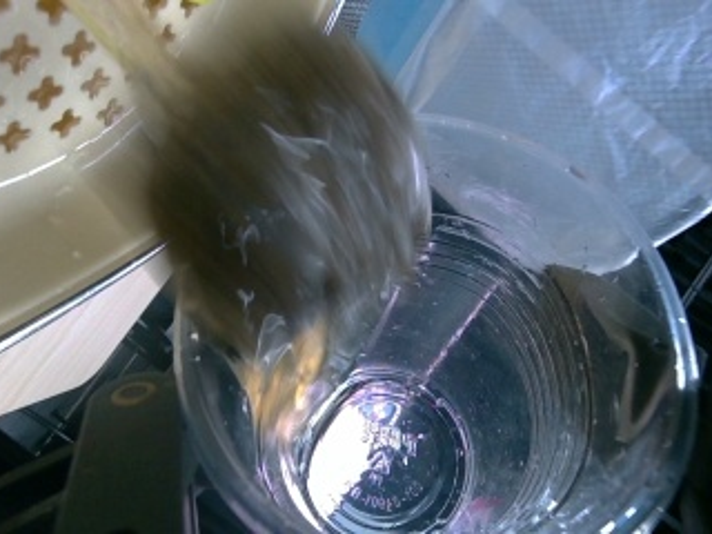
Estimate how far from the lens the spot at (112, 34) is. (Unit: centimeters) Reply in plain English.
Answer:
Approximately 10.3 cm.
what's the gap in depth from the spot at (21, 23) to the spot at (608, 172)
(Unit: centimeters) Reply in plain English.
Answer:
Roughly 11.7 cm.
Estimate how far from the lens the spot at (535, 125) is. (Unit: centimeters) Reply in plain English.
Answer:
Roughly 20.8 cm from the viewpoint.
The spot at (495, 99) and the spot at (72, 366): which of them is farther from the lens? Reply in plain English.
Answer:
I'd go with the spot at (72, 366).
